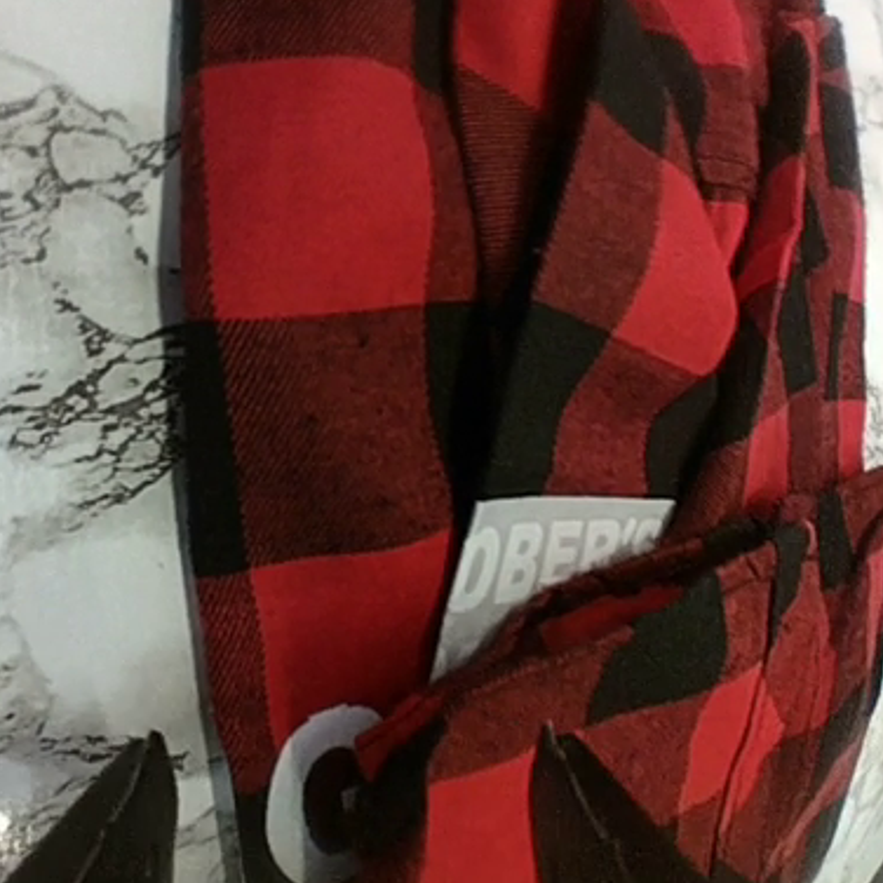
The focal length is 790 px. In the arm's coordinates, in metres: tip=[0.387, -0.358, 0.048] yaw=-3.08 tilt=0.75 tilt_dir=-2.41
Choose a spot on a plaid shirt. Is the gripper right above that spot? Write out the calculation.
Plaid shirt: pixel (522, 207)
Spot straight below the gripper: (246, 707)
Offset right in the image ≈ 0.048 m
Offset up in the image ≈ 0.080 m
Image right, in the arm's axes = (cos(yaw), sin(yaw)) = (cos(-3.08), sin(-3.08)) = (-0.998, -0.062)
Image up, in the arm's axes = (-sin(yaw), cos(yaw)) = (0.062, -0.998)
Move = offset right × image right + offset up × image up = 0.048 × (-0.998, -0.062) + 0.080 × (0.062, -0.998) = (-0.043, -0.083) m
Goal = tip + move = (0.387, -0.358) + (-0.043, -0.083) = (0.344, -0.441) m
Distance to move = √((-0.043)² + (-0.083)²) = 0.093 m
Lined up (within 0.02 m)? 0.093 ≥ 0.02, so no
